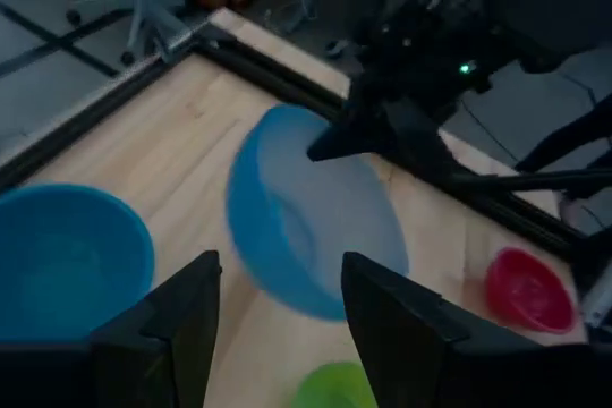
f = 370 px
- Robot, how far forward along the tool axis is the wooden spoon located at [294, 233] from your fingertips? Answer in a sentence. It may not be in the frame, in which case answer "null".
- null
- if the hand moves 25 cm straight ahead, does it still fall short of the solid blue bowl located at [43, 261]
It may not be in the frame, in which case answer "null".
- No.
